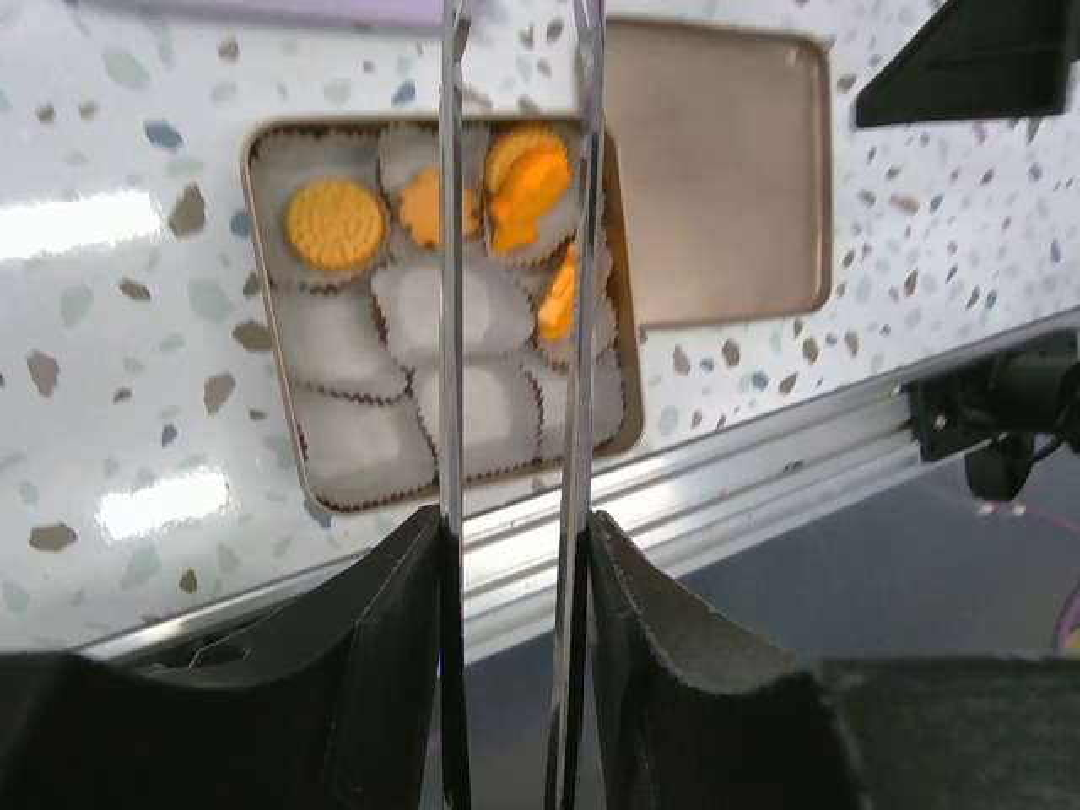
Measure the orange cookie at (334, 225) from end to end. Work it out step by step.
True size ≈ 4.9 cm
Endpoints: (286, 225), (385, 225)
Size in pixels = 385 - 286 = 99 px
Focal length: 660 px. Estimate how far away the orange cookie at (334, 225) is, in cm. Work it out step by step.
Distance from the camera = focal length · true size / size in pixels = 660 · 4.9 / 99 = 32.7 cm
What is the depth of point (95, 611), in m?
0.327
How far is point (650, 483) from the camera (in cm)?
44.0
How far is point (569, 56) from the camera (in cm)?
38.4
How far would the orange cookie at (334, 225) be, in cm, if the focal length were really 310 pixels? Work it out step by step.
Distance from the camera = focal length · true size / size in pixels = 310 · 4.9 / 99 = 15.3 cm
